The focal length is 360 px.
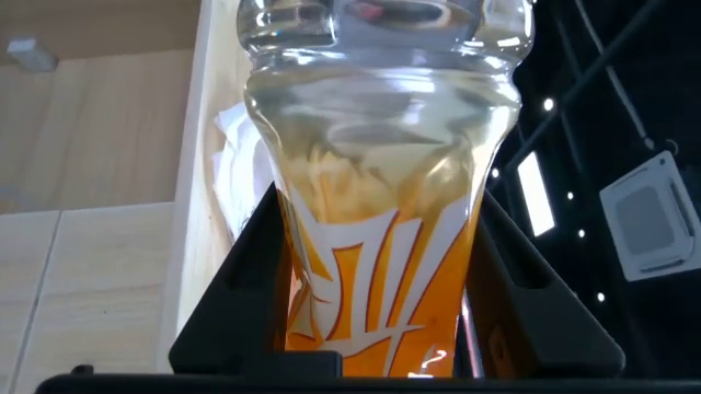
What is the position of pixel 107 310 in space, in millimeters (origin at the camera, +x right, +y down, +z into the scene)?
(-237, 112, 350)

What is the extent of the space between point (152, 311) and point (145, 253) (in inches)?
2.44

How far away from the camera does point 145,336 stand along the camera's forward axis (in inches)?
13.23

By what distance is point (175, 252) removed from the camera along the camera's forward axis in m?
0.377

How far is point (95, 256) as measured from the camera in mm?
376

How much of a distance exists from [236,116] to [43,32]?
40.21 inches

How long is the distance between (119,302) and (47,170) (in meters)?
0.877

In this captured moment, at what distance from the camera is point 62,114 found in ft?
3.555

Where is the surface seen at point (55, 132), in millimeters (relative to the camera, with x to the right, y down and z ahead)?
(-868, -190, 1050)

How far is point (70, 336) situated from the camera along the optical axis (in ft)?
1.130

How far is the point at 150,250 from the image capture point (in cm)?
37.1

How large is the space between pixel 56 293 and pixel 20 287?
46mm

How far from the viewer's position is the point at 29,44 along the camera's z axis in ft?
3.494

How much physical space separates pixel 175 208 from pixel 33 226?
0.564 feet

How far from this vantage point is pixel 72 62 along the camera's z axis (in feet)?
3.872

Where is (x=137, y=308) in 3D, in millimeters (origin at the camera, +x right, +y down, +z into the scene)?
(-207, 109, 348)

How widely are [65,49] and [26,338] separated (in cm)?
117.3

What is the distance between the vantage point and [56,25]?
1.061 metres
